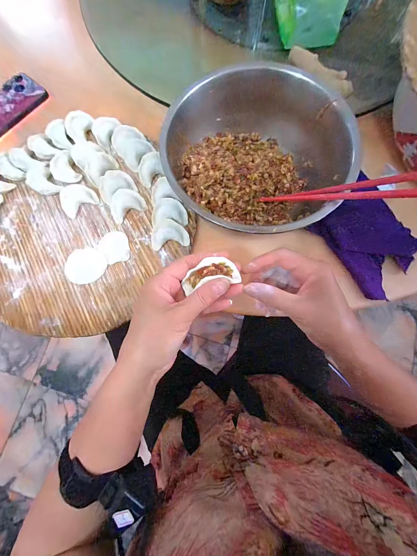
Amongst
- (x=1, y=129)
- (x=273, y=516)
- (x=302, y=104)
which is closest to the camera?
(x=273, y=516)

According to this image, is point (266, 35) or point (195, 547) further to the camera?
point (266, 35)

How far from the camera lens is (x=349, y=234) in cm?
34.3

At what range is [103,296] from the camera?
334mm

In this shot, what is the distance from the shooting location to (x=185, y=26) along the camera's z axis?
455mm

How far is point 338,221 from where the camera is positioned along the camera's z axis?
0.34 m

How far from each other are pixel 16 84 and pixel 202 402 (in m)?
0.69

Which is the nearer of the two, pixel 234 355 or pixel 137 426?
pixel 137 426

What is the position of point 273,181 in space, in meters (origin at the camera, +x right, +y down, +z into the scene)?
(0.101, -0.150, 0.349)

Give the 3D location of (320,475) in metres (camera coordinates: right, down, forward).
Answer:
(0.103, 0.181, 0.205)

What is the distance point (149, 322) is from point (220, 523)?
0.17 meters

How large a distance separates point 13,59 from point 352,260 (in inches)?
29.67

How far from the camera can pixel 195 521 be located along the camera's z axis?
0.19 metres

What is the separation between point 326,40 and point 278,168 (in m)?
0.29

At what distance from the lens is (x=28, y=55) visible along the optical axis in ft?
1.52

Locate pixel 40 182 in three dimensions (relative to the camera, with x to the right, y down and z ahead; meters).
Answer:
(-0.269, -0.152, 0.358)

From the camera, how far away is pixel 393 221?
13.46 inches

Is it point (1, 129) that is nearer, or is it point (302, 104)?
point (302, 104)

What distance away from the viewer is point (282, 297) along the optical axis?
0.777ft

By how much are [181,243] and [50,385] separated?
108.2cm

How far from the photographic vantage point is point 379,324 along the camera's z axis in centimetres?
104.1

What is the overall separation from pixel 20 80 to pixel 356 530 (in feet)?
2.55

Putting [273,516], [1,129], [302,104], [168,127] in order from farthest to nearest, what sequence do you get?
[1,129]
[302,104]
[168,127]
[273,516]
